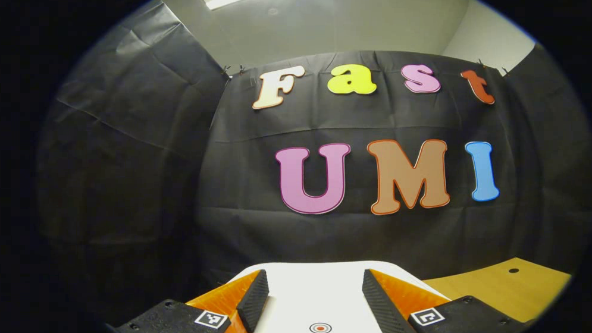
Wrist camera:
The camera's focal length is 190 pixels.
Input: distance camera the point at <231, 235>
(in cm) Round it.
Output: 73 cm
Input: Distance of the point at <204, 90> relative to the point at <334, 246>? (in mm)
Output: 1013 mm
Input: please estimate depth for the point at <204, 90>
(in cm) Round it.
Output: 82 cm
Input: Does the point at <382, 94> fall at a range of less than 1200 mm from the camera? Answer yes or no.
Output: yes
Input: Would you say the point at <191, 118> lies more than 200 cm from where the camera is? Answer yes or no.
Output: no
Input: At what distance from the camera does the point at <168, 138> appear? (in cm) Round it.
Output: 62 cm
